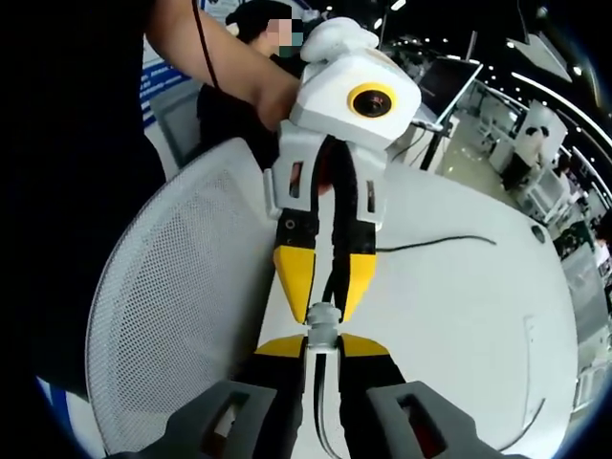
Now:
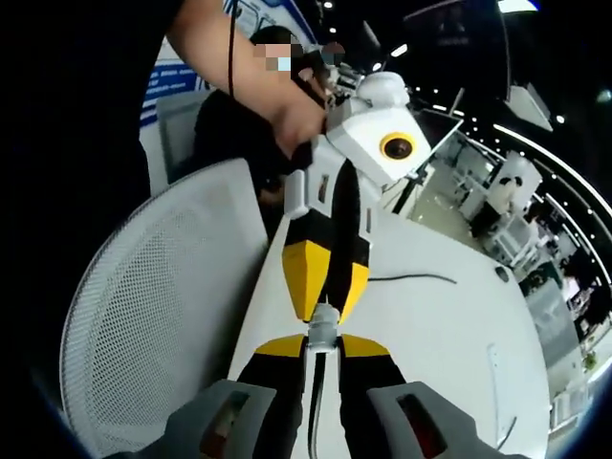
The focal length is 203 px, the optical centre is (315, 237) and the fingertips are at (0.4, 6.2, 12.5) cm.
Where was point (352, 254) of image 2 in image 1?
[349, 244]
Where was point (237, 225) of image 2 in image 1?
[246, 207]
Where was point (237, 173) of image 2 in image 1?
[236, 153]
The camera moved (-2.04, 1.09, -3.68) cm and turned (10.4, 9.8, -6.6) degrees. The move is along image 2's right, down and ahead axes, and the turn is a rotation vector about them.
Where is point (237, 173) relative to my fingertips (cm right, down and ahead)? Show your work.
Match in image 1: (236, 153)
Lens distortion: significant, but it mostly cancels in the depth
Without the rotation = (236, 153) rotated by (-10.4, -9.8, 6.6) degrees = (208, 178)
Disparity in x = 208 - 237 = -29 px
Pixels from centre = 208 - 315 = -107 px
Depth = (focal length · move right - pixels from centre · move ahead) / disparity = (203 · (-2.04) - (-107) · (-3.68)) / (-29) = (-414.12 - 393.76) / (-29) = -807.88 / (-29) = 27.9 cm
Right of the camera ≈ -11.7 cm
Down from the camera ≈ -9.6 cm
From the fingertips = (right, down, depth) - fingertips = (-11.7, -9.6, 27.9) - (0.4, 6.2, 12.5) = (-12.1, -15.8, 15.4) cm
If I closed now, would that point be between the fingertips? no
